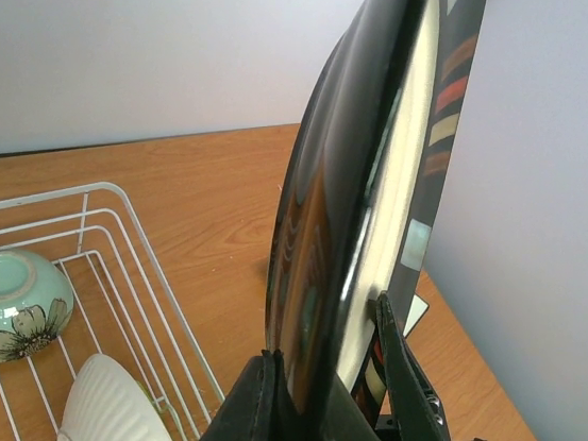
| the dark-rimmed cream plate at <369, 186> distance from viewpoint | 70 millimeters. |
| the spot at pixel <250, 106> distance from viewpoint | 695 millimeters. |
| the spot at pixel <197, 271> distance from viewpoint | 549 millimeters. |
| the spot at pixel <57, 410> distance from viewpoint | 392 millimeters. |
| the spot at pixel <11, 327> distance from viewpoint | 368 millimeters. |
